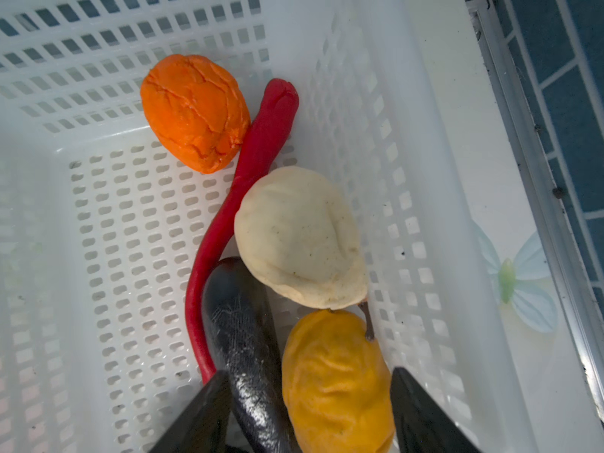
Depth-wise, point (x=547, y=106) or point (x=350, y=366): which comes first? point (x=350, y=366)
Depth-wise, point (x=71, y=373) or point (x=469, y=253): which comes first? point (x=469, y=253)
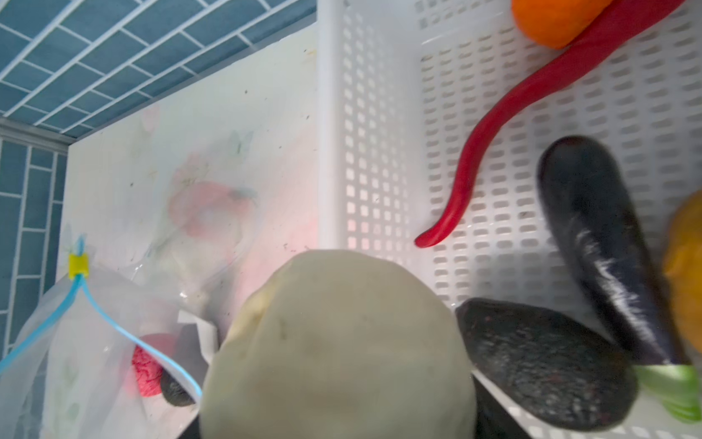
Depth-wise, point (x=653, y=11) or point (x=457, y=97): which comes first? point (x=653, y=11)
Depth-wise, point (x=683, y=30) or point (x=210, y=126): which comes first? point (x=683, y=30)
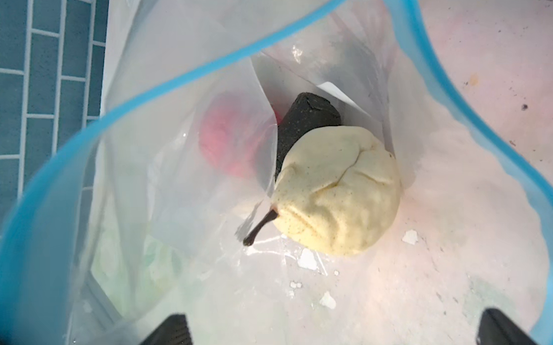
Depth-wise, point (x=285, y=329) or point (x=47, y=94): which comes first? point (x=285, y=329)
Depth-wise, point (x=194, y=319) or point (x=457, y=128): which comes first? point (x=457, y=128)
